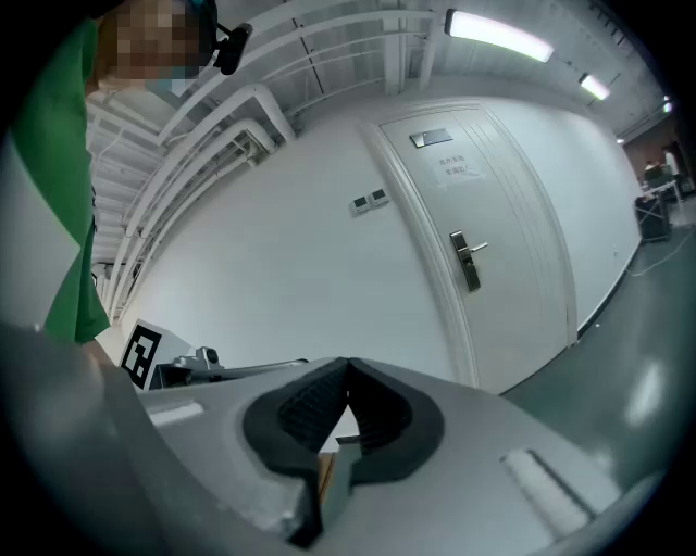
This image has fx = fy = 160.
The surface at column 271, row 172 is farther from the camera than the surface at column 481, row 234 by 0.231 m.
The surface at column 232, row 256 is farther from the camera than the surface at column 399, row 303 by 0.197 m.
From the lens, the surface at column 338, row 343 is about 0.907 m away.
Taking depth into account, the surface at column 271, row 172 and the surface at column 238, row 148 are 0.345 m apart.
distance from the surface at column 481, row 234 to the surface at column 399, row 303 is roughly 0.624 m
